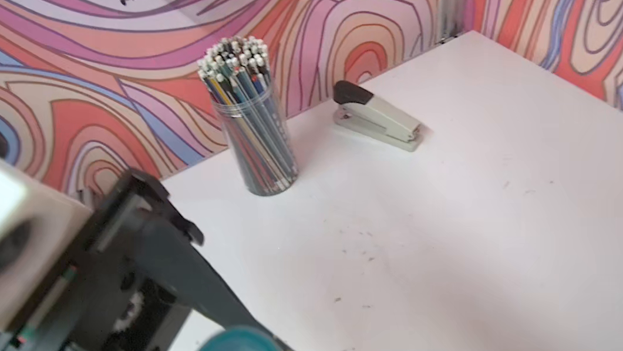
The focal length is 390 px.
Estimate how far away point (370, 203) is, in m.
0.528
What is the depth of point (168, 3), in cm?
56.9
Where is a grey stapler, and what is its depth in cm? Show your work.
Location: (366, 113)
Endpoints: (334, 99), (420, 134)
Apparent size = √((420 − 334)² + (134 − 99)²) = 93 px
True size ≈ 14.5 cm
Depth = focal length × true size / apparent size = 390 × 14.5 / 93 = 60.8 cm
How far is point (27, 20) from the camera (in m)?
0.510
